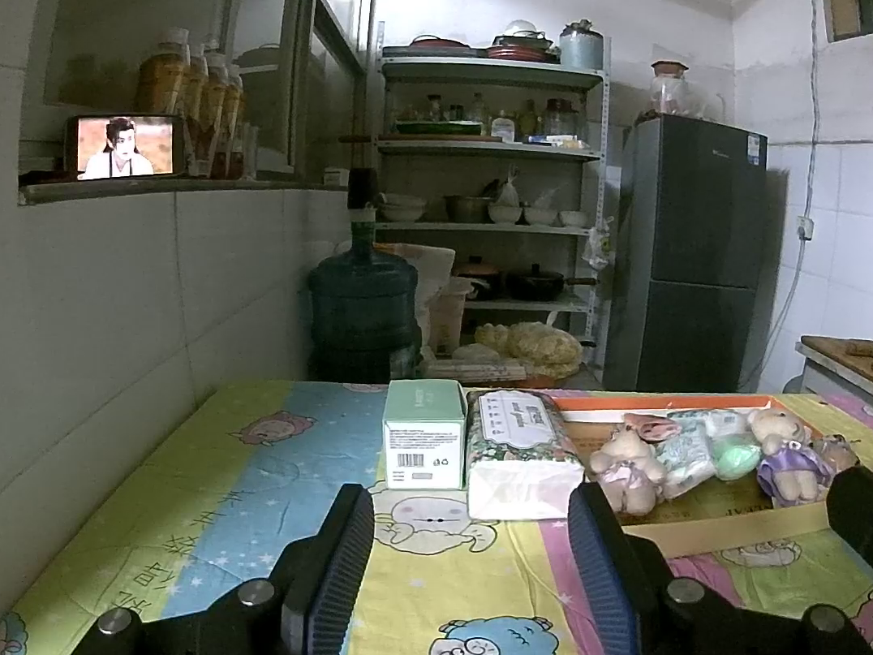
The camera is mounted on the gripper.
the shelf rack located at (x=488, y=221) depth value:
2.123 m
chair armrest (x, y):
not in frame
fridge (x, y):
(x=690, y=253)
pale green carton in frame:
yes
